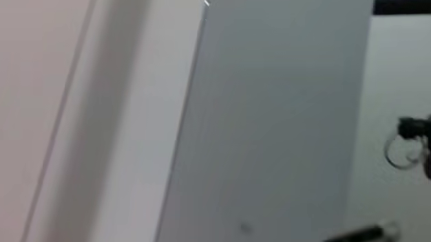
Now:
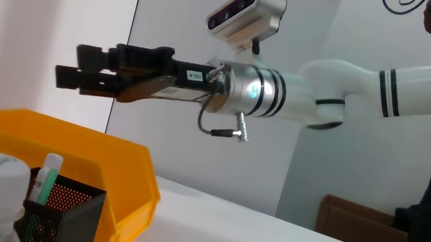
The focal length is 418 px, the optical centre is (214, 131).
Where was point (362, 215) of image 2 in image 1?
out of view
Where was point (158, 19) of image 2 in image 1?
[198, 207]
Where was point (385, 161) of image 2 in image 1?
out of view
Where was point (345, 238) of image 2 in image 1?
out of view
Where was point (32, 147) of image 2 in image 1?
out of view
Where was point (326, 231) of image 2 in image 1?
out of view
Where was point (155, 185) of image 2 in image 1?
out of view
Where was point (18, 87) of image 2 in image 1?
out of view
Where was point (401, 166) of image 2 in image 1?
out of view
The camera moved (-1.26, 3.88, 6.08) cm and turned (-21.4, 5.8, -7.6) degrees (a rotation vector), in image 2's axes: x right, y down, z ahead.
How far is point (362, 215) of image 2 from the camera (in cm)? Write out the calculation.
Match in image 1: out of view, so can't triangulate
Depth ~ 264.3 cm
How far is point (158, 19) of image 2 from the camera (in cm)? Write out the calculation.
Match in image 1: (198, 207)
Lens distortion: small
Without the rotation = (198, 207) rotated by (21.4, -5.8, 7.6) degrees = (155, 44)
Parallax in y = 44 - 19 = 25 px
Pixels from centre = 44 - 131 = -87 px
Depth = (focal length * move down - pixels from centre * move ahead) / parallax = (418 * 3.88 - (-87) * 6.08) / 25 = (1621.84 - (-528.96)) / 25 = 2150.8 / 25 = 86.0 cm
